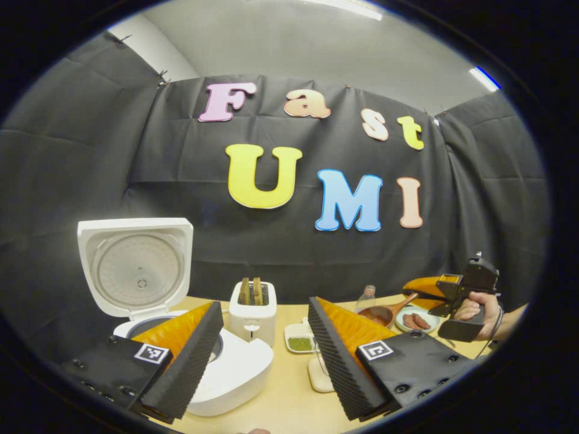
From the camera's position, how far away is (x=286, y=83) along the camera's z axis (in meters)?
0.900

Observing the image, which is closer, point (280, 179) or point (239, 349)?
point (239, 349)

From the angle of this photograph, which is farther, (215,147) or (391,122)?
(391,122)

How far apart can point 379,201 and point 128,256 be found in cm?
104.8

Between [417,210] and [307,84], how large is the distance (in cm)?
106.5

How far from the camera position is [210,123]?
828mm

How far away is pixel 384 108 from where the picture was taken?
94.4 centimetres

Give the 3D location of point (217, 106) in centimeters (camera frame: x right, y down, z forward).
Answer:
(-36.8, -69.4, 84.1)

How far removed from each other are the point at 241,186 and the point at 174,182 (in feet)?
1.090

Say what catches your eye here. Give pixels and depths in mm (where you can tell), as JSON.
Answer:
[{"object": "table", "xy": [290, 398]}, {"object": "toaster", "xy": [251, 313], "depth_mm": 456}, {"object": "wooden spoon", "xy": [383, 313]}, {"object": "rice cooker", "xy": [235, 375]}]

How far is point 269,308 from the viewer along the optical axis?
1.586ft

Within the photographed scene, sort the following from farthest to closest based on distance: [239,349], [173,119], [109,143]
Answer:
[173,119] → [109,143] → [239,349]

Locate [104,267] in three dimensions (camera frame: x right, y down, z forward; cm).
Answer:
(-34.0, 10.8, 22.2)

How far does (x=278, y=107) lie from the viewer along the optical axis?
0.893m

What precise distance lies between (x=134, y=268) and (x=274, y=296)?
42.9 cm

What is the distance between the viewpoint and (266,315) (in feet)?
1.497

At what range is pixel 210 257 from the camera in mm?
825

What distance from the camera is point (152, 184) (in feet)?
2.460
